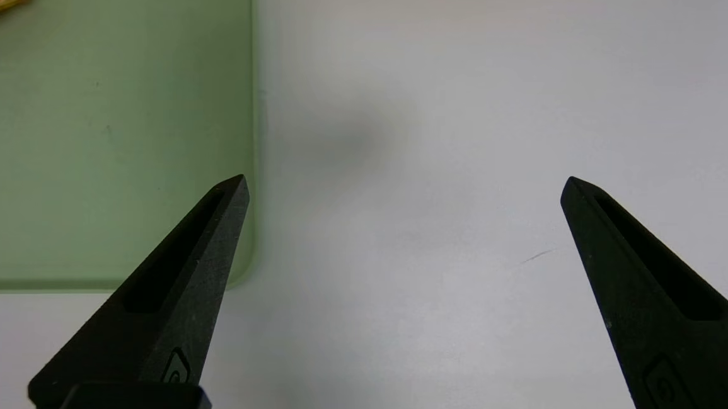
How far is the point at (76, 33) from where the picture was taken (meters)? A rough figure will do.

0.29m from the camera.

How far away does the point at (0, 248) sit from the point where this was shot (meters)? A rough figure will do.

0.29m or so.

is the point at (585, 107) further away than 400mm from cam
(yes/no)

No.

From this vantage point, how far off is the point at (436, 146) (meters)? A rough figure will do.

The point at (436, 146) sits about 0.29m away.

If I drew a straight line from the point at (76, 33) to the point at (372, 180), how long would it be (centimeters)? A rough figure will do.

That's roughly 24cm.

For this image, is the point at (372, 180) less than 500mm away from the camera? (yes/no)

Yes.

